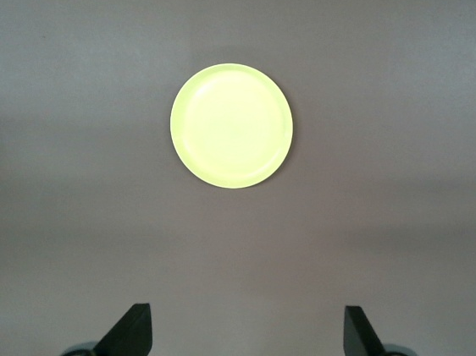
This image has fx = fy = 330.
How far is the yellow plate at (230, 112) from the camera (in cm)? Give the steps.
Real size ≈ 18.5 cm
Edges: (231, 63), (231, 188)
Size in pixels = 188 − 63 = 125 px
Depth = focal length × real size ÷ size in pixels = 330 × 18.5 ÷ 125 = 48.8 cm
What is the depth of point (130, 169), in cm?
52.9
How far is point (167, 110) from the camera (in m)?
0.503
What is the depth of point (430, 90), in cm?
47.9
